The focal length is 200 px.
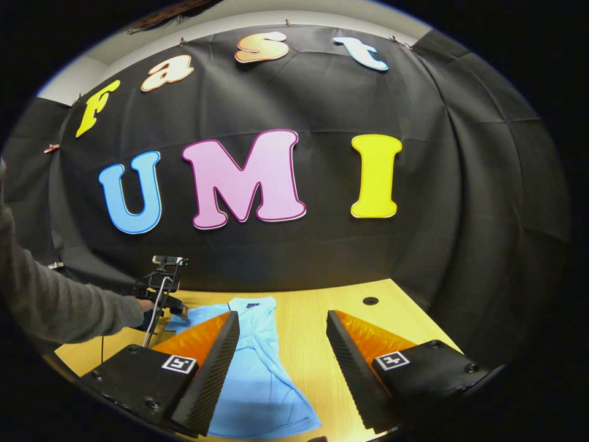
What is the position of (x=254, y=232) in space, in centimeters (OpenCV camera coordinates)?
(-12.5, 4.3, 61.1)

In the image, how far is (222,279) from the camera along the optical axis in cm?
67.1

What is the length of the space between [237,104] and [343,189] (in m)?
0.448

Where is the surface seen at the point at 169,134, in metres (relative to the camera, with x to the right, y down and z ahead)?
(-0.399, -0.328, 0.483)

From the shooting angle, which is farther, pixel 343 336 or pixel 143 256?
pixel 143 256

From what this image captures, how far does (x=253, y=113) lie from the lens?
50.2cm

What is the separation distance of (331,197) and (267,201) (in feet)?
0.643

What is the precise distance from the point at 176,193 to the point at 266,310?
0.517 meters

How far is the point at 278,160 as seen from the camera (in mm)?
546

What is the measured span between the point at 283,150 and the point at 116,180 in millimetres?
600

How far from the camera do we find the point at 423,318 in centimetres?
40.7

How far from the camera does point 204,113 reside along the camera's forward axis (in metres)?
0.484

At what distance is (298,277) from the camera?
2.231 feet

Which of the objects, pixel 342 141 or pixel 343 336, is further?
pixel 342 141

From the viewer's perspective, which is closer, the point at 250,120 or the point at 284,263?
the point at 250,120

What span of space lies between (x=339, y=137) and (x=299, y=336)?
648 mm

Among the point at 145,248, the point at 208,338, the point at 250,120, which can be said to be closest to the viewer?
the point at 208,338

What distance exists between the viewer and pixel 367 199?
589 millimetres

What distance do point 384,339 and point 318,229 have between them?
0.535m

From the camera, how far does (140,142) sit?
1.526 feet

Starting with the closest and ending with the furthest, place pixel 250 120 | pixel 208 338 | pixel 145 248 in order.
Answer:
1. pixel 208 338
2. pixel 250 120
3. pixel 145 248

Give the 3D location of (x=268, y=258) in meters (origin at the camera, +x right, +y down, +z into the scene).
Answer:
(-0.087, 0.142, 0.646)

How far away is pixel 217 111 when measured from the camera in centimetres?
48.8
